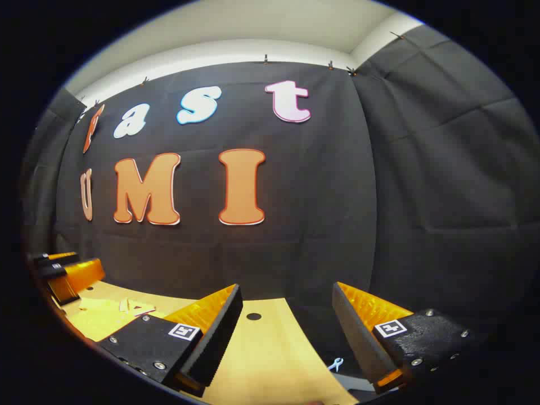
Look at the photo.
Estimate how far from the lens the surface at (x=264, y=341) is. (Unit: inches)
~13.5 inches
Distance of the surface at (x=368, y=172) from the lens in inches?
~24.7 inches
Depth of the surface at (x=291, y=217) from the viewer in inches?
~25.5 inches
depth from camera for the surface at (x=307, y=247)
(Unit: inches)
~25.5 inches
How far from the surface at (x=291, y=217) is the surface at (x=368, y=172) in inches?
~14.5 inches
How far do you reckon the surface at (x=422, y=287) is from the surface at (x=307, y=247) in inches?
~19.3 inches
